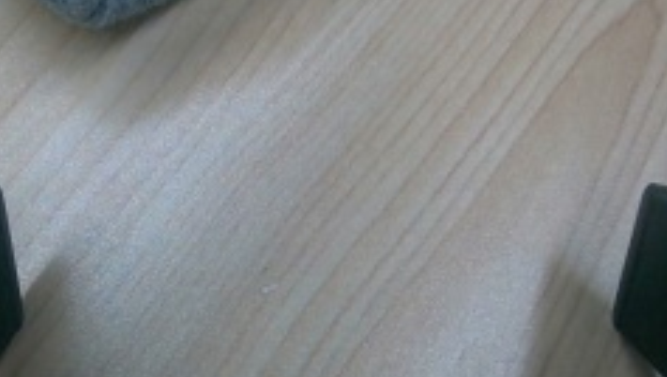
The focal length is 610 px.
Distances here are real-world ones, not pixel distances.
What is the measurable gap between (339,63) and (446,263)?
0.042m

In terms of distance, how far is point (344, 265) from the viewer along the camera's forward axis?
9.8 cm

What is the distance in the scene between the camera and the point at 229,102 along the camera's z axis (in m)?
0.110

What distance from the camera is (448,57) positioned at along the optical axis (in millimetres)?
118

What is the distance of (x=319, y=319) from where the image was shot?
9.4 centimetres

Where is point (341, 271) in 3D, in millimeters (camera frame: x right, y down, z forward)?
(1, 13, 98)

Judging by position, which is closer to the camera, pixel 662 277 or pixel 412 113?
pixel 662 277

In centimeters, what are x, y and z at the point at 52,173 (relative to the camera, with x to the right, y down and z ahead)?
(-4.8, -0.3, 10.0)

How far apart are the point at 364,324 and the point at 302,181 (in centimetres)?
2.6

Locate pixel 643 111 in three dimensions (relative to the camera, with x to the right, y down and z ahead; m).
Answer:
(0.056, -0.014, 0.117)

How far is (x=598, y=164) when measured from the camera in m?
0.111

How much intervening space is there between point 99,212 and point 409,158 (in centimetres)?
5.3

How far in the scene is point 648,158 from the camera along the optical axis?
4.43 inches

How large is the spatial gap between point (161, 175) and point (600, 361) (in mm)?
76

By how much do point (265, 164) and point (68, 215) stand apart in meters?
0.034

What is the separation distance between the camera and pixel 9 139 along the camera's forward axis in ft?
0.336

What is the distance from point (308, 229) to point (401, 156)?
0.070ft

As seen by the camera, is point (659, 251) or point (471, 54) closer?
point (659, 251)

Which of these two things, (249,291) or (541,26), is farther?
(541,26)

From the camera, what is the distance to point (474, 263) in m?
0.101

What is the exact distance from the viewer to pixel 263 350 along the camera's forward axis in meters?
0.091
